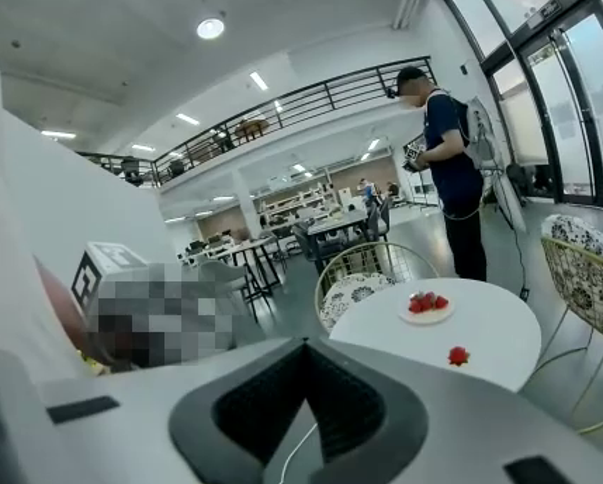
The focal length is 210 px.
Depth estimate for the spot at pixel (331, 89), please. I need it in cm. 407.2
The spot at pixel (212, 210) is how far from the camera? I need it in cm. 545.7
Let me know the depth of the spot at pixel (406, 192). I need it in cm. 528.1
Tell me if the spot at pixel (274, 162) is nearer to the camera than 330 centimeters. No.
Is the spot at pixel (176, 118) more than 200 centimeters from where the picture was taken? Yes.
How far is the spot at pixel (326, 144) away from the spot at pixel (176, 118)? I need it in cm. 388.3
